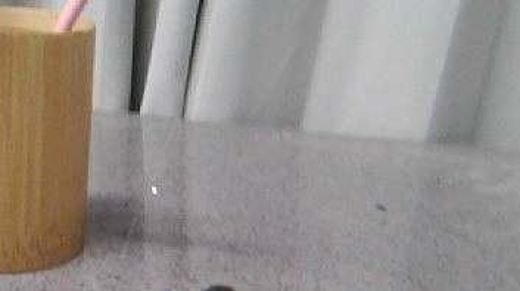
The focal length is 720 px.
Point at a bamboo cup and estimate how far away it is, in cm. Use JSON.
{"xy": [12, 80], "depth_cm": 33.9}
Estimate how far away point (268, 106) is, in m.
0.724
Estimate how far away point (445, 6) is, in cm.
66.0
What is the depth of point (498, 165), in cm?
64.5
